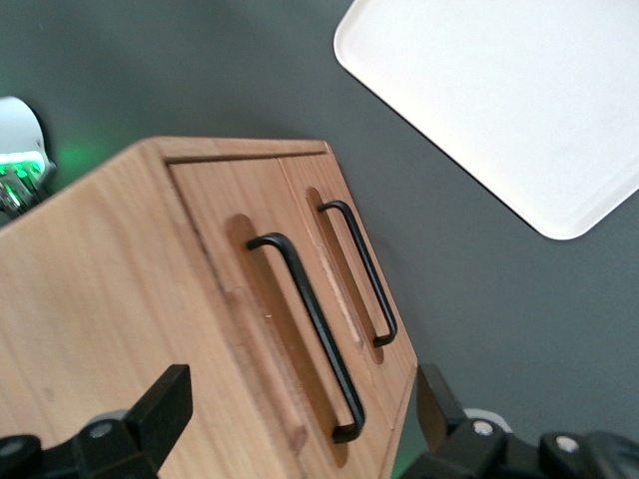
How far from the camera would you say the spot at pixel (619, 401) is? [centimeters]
Somewhere near 46.8 centimeters.
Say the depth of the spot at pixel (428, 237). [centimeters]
50.7 centimeters.
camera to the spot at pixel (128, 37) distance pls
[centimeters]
That's 59.8 centimeters.
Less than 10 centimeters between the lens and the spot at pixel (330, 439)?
no
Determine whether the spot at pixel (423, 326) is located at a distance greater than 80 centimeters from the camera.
no
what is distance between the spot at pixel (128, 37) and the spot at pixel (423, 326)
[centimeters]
That's roughly 63.0 centimeters.
